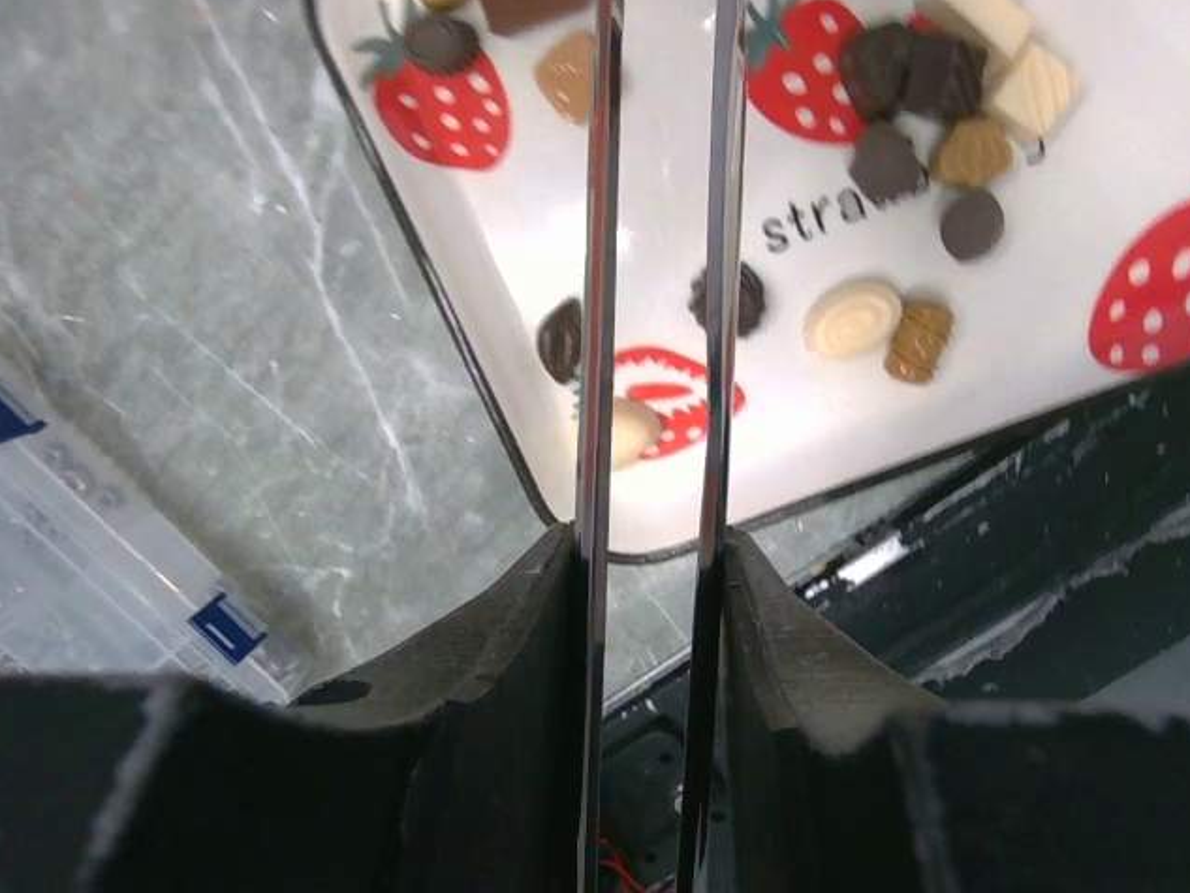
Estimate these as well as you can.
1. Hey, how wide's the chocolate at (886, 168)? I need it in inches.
Roughly 0.9 inches.
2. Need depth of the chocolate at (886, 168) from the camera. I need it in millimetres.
Depth: 286 millimetres.
